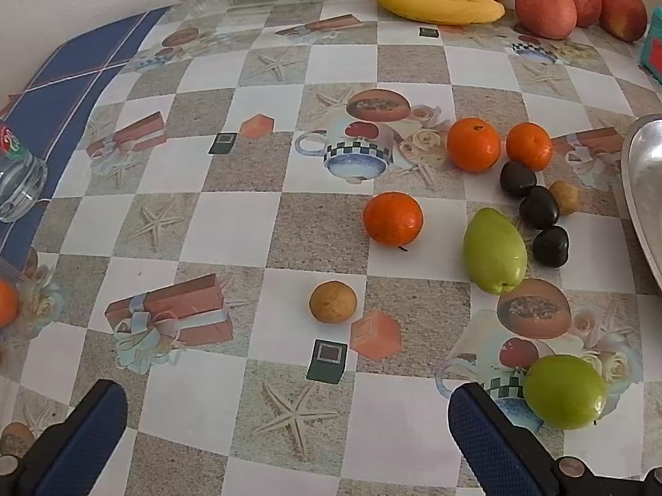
A curtain drawn across the picture starting from the left side would cover which first, the small round tan fruit near (332, 301) or the green pear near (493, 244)? Return JSON. Answer: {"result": "the small round tan fruit"}
To set a block down between the small round tan fruit near (332, 301) and the round green fruit near (563, 390) in the image, which side of the small round tan fruit near (332, 301) should it go on, right or left? Return JSON. Answer: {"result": "right"}
Moving your eyes downward from the top of the picture, which do you hit first: the round green fruit near (563, 390) or the green pear? Return JSON. Answer: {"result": "the green pear"}
